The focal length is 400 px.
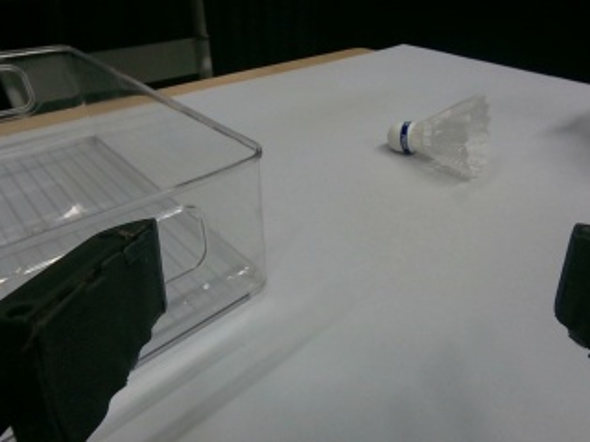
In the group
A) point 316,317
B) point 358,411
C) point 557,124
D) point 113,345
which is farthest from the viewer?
point 557,124

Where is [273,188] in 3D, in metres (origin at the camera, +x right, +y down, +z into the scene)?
(-0.015, -0.023, 0.290)

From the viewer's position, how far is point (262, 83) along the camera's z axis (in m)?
0.494

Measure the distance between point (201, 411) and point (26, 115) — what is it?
1.053 feet

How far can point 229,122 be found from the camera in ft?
1.287

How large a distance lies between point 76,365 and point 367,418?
12.1cm

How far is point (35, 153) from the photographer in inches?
13.22

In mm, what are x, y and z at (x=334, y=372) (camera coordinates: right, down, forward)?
(17, 65, 169)

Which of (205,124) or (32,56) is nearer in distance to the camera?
(205,124)

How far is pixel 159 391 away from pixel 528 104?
479 mm

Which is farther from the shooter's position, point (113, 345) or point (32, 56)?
point (32, 56)

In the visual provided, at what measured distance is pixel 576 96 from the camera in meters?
0.472

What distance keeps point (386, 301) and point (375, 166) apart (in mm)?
146

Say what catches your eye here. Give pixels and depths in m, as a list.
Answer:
- shuttlecock (443, 137): 0.299 m
- bin (70, 201): 0.279 m

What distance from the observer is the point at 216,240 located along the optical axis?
172mm

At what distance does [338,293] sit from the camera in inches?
8.09

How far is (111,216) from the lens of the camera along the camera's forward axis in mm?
120

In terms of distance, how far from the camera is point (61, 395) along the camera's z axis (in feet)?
0.199
